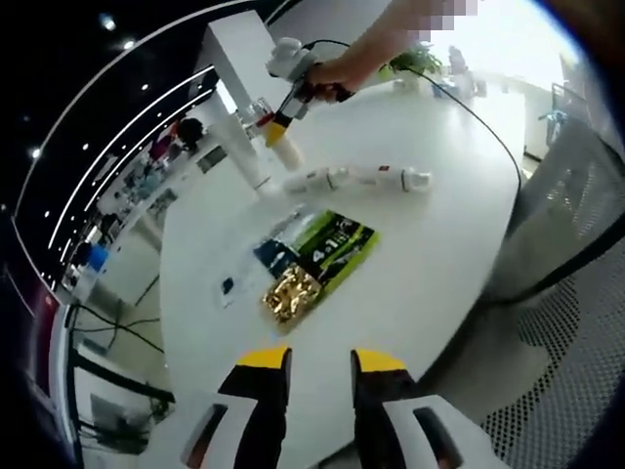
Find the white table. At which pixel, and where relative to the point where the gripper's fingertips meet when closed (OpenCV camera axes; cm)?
(430,264), offset (10.9, -4.1, 6.2)

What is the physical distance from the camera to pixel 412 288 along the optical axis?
0.585 ft

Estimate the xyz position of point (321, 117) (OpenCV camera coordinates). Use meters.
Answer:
(-0.005, -0.581, 0.742)

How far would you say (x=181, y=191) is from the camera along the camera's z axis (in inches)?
71.82

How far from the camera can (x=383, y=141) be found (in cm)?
39.1

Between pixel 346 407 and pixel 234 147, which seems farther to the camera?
pixel 234 147

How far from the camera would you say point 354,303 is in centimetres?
19.2

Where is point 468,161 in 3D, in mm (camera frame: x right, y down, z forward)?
(246, -157, 260)

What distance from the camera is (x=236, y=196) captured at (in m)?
0.47

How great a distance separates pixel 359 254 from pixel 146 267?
9.274 feet

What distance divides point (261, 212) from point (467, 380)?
0.38 metres

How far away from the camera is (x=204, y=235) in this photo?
0.41m

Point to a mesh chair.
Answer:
(566, 293)

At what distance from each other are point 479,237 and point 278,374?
0.23 metres

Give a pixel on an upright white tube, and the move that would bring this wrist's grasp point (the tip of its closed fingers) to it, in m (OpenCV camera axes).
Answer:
[250,161], offset (-0.126, -0.215, 0.200)

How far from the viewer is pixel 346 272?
215 millimetres

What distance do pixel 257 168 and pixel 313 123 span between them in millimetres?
515

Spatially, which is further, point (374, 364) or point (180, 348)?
point (180, 348)

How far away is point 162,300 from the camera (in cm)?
32.8

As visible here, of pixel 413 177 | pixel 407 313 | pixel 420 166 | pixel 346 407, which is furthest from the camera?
pixel 420 166
